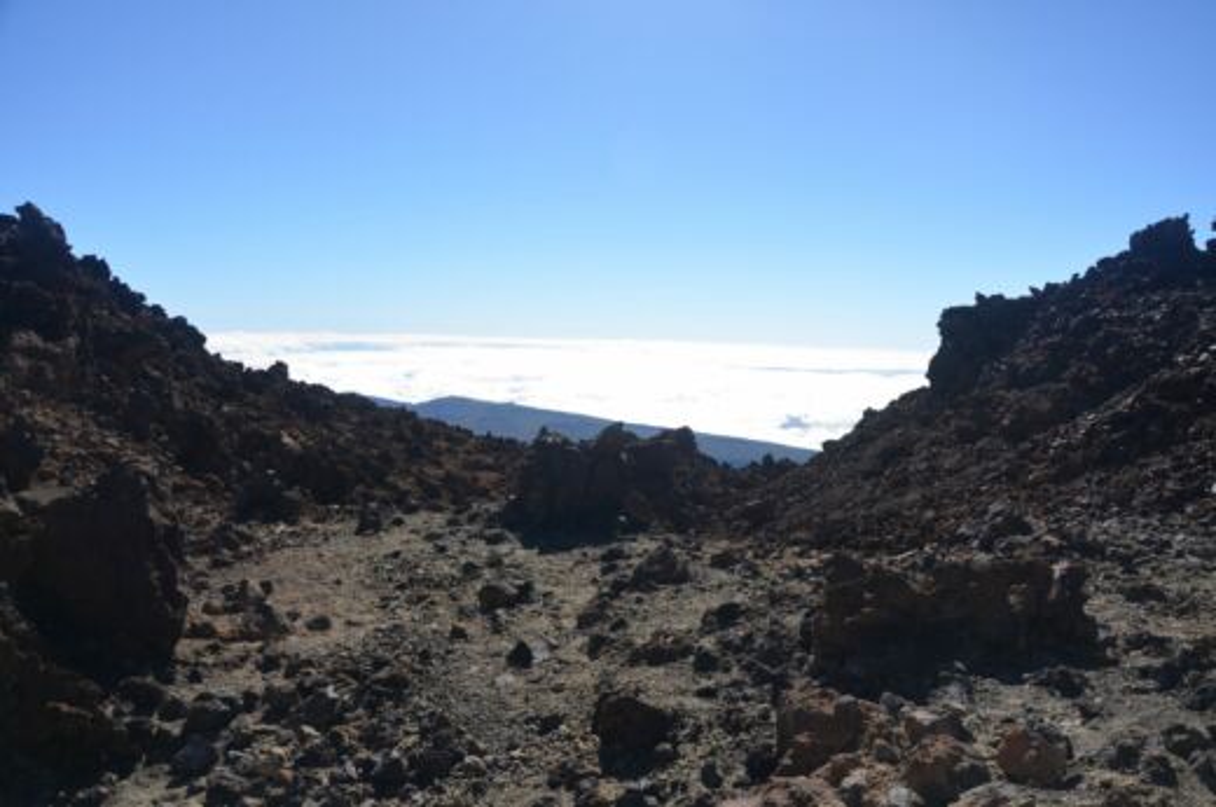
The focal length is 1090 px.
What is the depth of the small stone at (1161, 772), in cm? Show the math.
Edges: (1140, 770), (1177, 770)
Actual size ≈ 25.3 cm
Apparent size = 1177 − 1140 = 37 px
Depth = focal length × actual size ÷ apparent size = 1090 × 25.3 ÷ 37 = 745.3 cm
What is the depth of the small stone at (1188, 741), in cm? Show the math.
Edges: (1162, 741), (1215, 741)
Actual size ≈ 38.3 cm
Apparent size = 1215 − 1162 = 53 px
Depth = focal length × actual size ÷ apparent size = 1090 × 38.3 ÷ 53 = 787.7 cm
